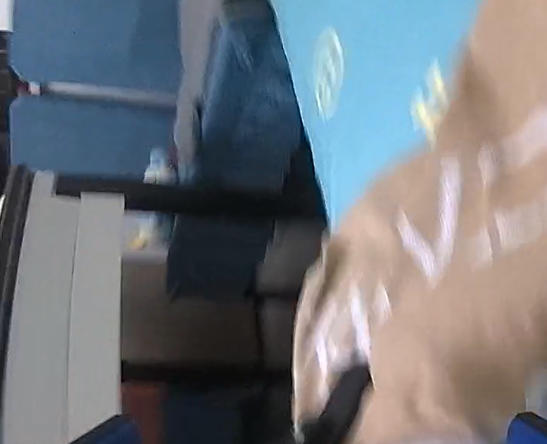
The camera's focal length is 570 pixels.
Of the spot at pixel (25, 347) and the spot at pixel (94, 252), the shallower in depth is the spot at pixel (25, 347).
The z-distance from the camera to the spot at pixel (362, 98) is 17.5 inches.
Looking at the spot at pixel (432, 81) and the spot at pixel (32, 164), what sits nearer the lens is the spot at pixel (432, 81).
The actual distance between the spot at pixel (304, 261) and the spot at pixel (32, 164) is close to 34.6 inches.
The distance from the camera to the spot at pixel (304, 261) comes out to 65.7 inches.
